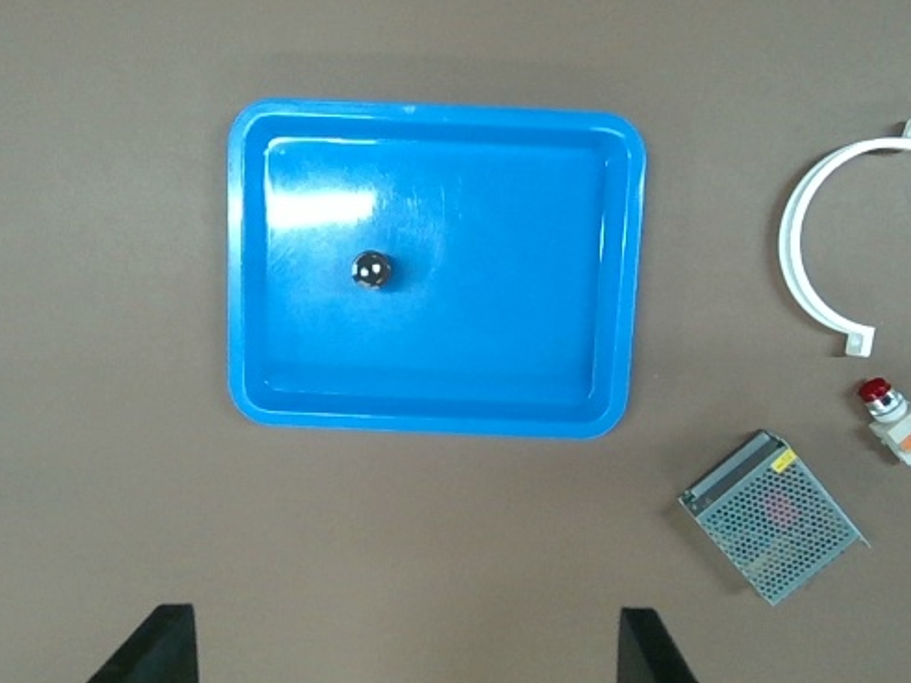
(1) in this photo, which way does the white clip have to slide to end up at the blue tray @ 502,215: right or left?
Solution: Left
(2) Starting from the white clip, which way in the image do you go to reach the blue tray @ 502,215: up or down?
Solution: Up
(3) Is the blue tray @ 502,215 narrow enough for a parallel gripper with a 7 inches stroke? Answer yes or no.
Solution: No
